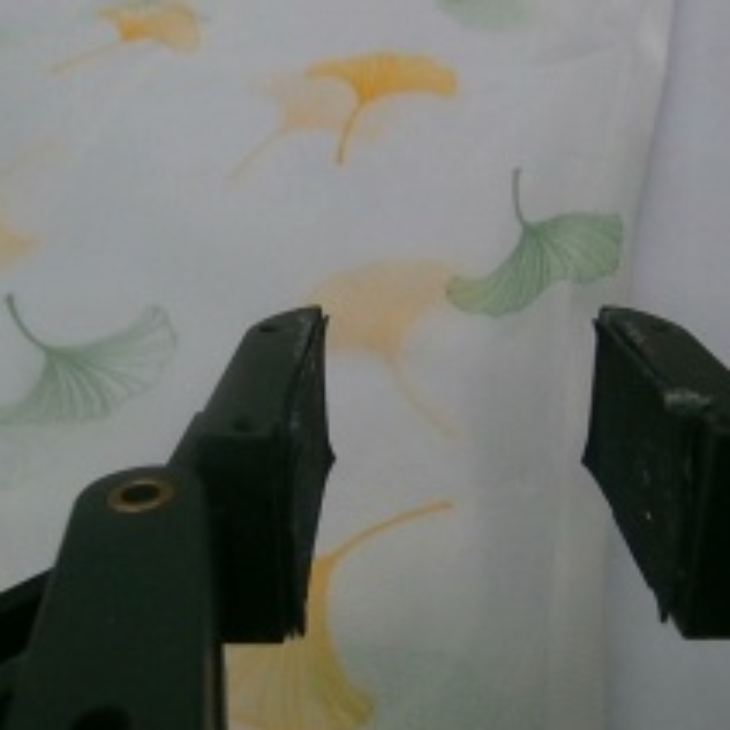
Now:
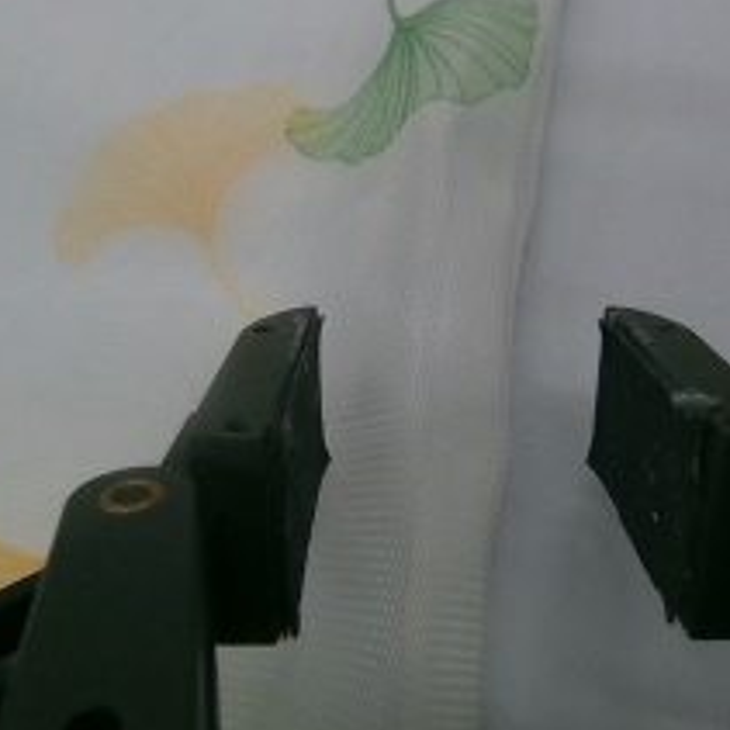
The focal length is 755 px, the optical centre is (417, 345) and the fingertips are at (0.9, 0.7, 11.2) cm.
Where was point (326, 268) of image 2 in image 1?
[482, 387]
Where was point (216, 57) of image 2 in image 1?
[392, 238]
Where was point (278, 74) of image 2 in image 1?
[437, 253]
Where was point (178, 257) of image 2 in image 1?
[371, 373]
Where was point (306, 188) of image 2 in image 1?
[463, 331]
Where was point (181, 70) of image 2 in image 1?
[367, 245]
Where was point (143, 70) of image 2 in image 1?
[339, 243]
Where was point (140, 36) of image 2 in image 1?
[335, 219]
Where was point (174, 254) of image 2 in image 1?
[369, 371]
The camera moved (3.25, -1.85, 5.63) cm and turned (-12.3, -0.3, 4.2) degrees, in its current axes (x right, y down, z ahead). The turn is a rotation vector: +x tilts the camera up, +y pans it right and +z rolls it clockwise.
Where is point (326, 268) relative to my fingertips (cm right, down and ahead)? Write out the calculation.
Match in image 1: (482, 387)
Lens distortion: small
With the camera's turn undone = (482, 387) rotated by (12.3, 0.3, -4.2) degrees = (484, 219)
Shift in x = 484 - 326 = 158 px
Pixels from centre = 484 - 417 = 67 px
Depth = (focal length * move right - pixels from centre * move ahead) / shift = (755 * 3.25 - 67 * 5.63) / 158 = (2453.75 - 377.21) / 158 = 2076.54 / 158 = 13.1 cm
Right of the camera = (x - centre x) * depth / focal length = (326 - 417) * 13.1 / 755 = -1.6 cm
Down from the camera = (y - centre y) * depth / focal length = (268 - 345) * 13.1 / 755 = -1.3 cm
Offset = (right, down, depth) - fingertips = (-1.6, -1.3, 13.1) - (0.9, 0.7, 11.2) = (-2.5, -2.0, 1.9) cm
Between the fingers? no
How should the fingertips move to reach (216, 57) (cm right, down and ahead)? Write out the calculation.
Match in image 1: (392, 238)
Lens distortion: small
With the camera's turn undone = (392, 238) rotated by (12.3, 0.3, -4.2) degrees = (380, 67)
Shift in x = 380 - 216 = 164 px
Pixels from centre = 380 - 417 = -37 px
Depth = (focal length * move right - pixels from centre * move ahead) / shift = (755 * 3.25 - (-37) * 5.63) / 164 = (2453.75 - (-208.31)) / 164 = 2662.06 / 164 = 16.2 cm
Right of the camera = (x - centre x) * depth / focal length = (216 - 417) * 16.2 / 755 = -4.3 cm
Down from the camera = (y - centre y) * depth / focal length = (57 - 345) * 16.2 / 755 = -6.2 cm
Offset = (right, down, depth) - fingertips = (-4.3, -6.2, 16.2) - (0.9, 0.7, 11.2) = (-5.2, -6.9, 5.0) cm
Between the fingers? no
